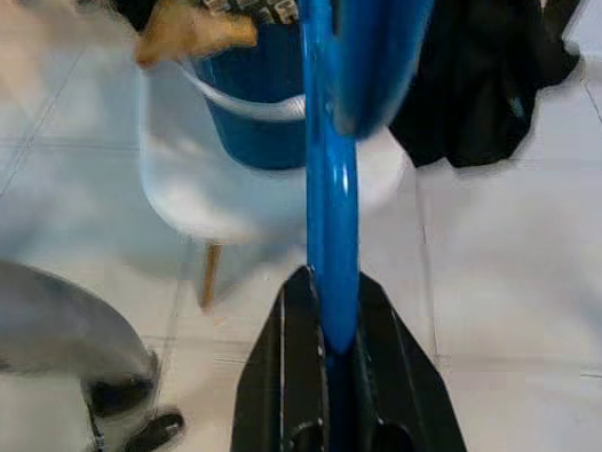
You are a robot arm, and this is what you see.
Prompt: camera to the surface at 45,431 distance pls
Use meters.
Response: 0.875 m

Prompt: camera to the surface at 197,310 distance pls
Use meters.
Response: 0.979 m

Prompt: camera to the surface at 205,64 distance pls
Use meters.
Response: 0.583 m

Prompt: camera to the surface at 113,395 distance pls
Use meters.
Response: 0.627 m

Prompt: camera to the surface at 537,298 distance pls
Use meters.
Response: 0.970 m

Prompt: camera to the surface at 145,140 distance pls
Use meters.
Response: 0.743 m

